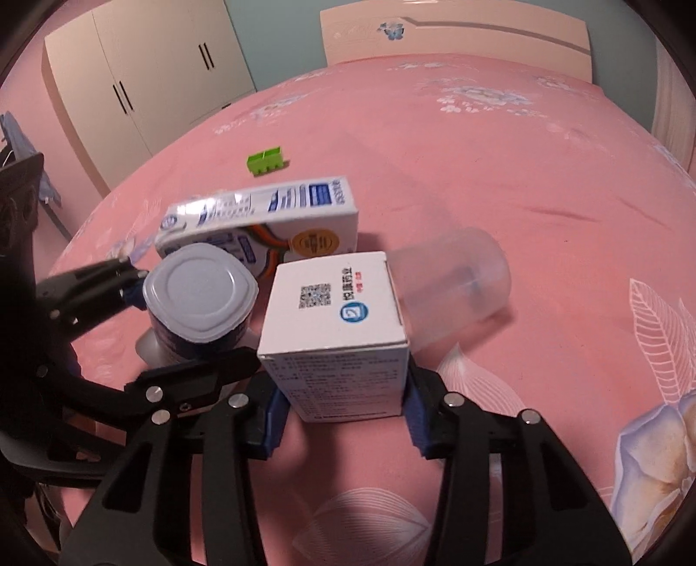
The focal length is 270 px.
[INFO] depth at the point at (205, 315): 8.9 cm
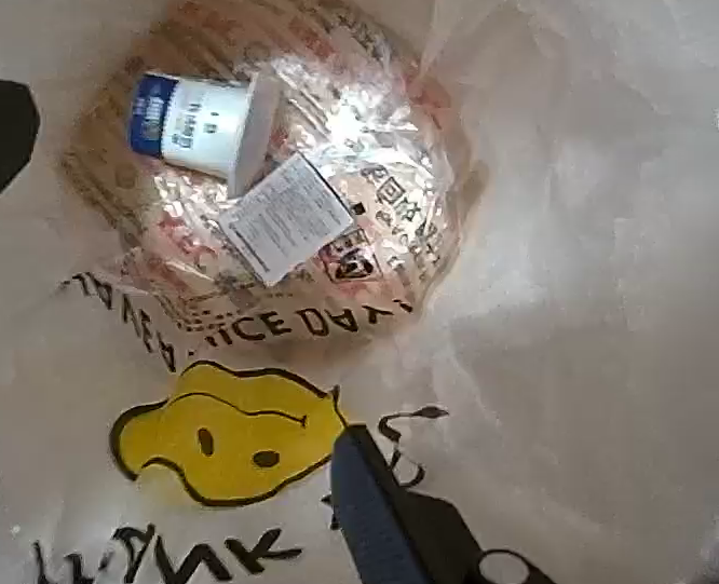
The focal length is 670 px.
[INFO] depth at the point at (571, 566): 11.5 cm
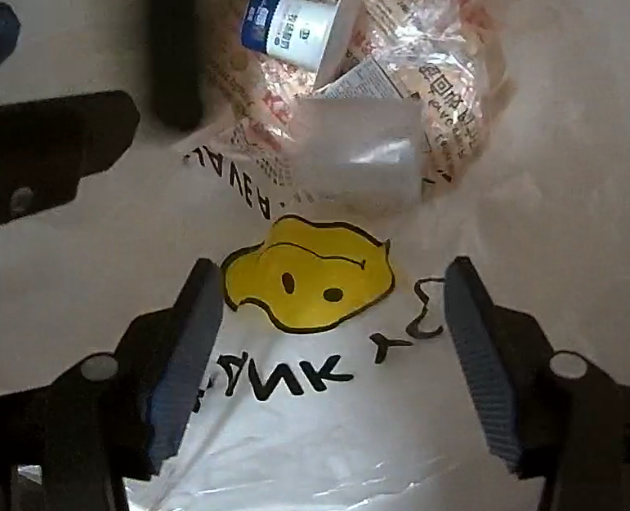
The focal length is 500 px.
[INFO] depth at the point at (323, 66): 28.5 cm
